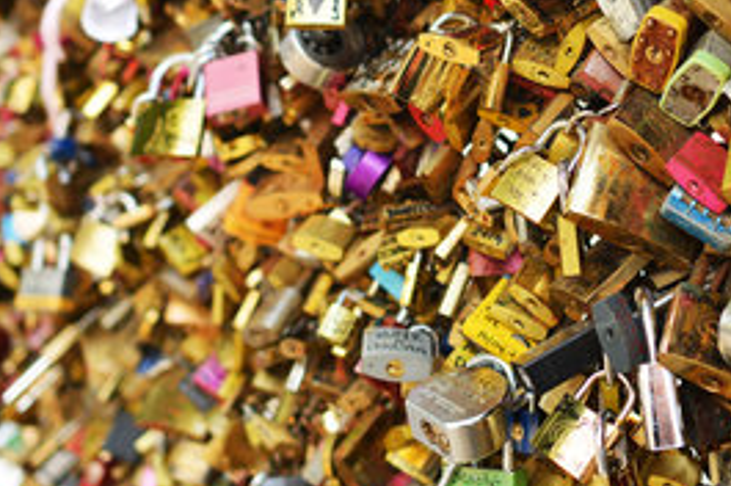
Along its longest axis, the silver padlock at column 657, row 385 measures 65 millimetres.
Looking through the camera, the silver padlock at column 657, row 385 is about 497 millimetres away.
